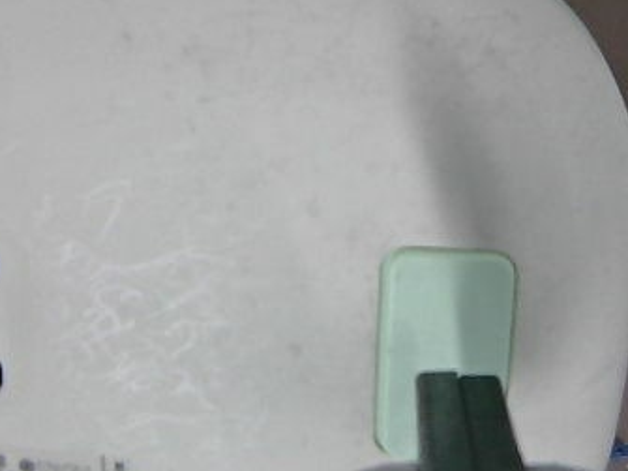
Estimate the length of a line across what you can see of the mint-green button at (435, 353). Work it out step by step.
True size ≈ 2.6 cm
Opposite edges: (377, 351), (510, 357)
Size in the image = √((510 − 377)² + (357 − 351)²) = 133 px
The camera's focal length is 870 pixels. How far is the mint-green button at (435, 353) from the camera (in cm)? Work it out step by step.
Depth = focal length × true size / size in the image = 870 × 2.6 / 133 = 17.0 cm
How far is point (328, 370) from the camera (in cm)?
17.2
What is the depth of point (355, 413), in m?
0.17
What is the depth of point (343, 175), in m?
0.16
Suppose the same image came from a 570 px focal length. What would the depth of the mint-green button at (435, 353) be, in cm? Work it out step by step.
Depth = focal length × true size / size in the image = 570 × 2.6 / 133 = 11.1 cm
